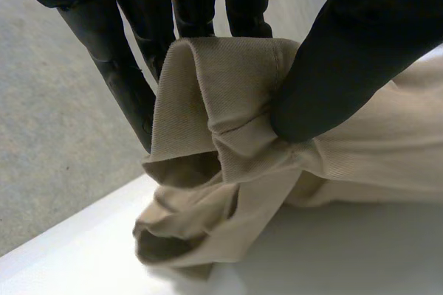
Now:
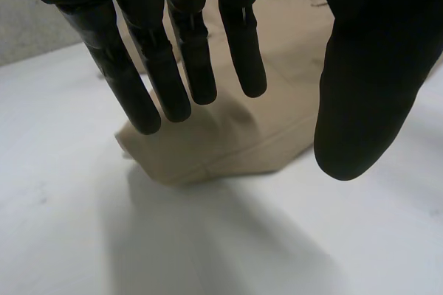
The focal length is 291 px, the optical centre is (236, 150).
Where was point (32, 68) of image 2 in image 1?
[65, 236]
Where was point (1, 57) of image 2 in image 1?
[36, 228]
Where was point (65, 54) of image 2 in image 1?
[96, 211]
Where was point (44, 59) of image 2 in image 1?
[76, 221]
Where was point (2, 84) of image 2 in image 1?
[37, 265]
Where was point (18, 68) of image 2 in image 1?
[51, 239]
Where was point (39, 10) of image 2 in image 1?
[70, 174]
